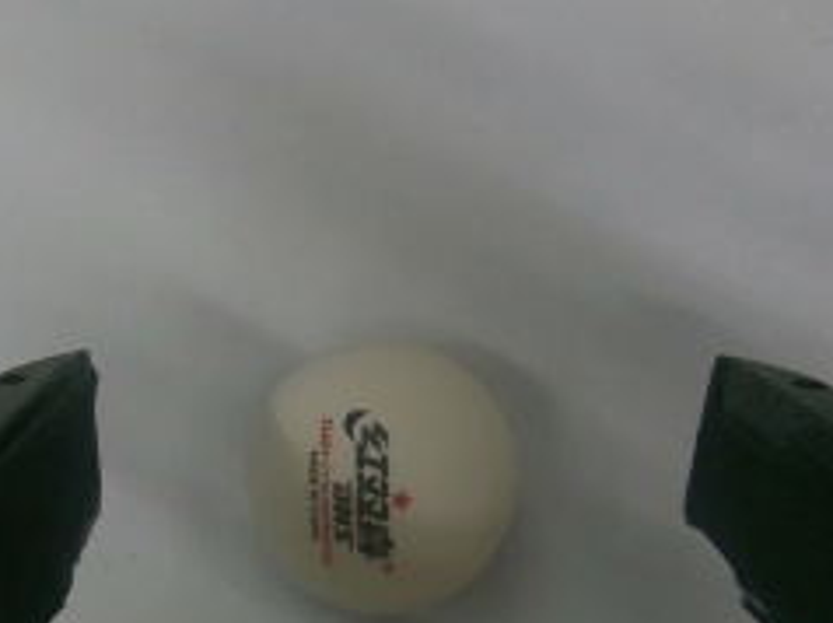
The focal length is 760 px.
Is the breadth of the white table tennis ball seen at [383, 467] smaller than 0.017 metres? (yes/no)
No
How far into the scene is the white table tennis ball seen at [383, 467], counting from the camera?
It's 96 millimetres away.
